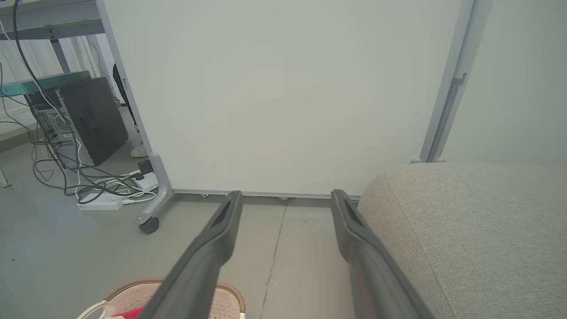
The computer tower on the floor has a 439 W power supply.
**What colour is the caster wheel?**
The caster wheel is black.

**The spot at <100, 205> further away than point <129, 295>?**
yes

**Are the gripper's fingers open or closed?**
Open

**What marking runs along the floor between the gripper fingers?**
A thin dark line runs along the floor there.

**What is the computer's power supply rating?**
The computer's power supply is rated at 439 W.

